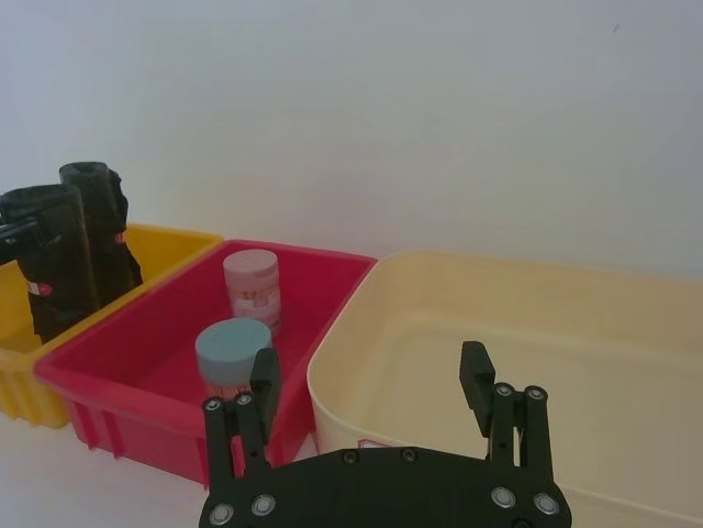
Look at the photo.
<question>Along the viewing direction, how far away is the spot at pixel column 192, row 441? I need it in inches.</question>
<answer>10.2</answer>
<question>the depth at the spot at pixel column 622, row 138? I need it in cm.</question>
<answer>38.6</answer>
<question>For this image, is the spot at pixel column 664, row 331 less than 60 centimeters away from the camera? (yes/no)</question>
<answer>yes</answer>
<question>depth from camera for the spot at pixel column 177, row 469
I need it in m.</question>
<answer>0.286</answer>
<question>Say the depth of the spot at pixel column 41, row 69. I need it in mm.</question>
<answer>590</answer>
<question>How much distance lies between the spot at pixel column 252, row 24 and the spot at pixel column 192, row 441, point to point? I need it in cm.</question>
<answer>41.2</answer>
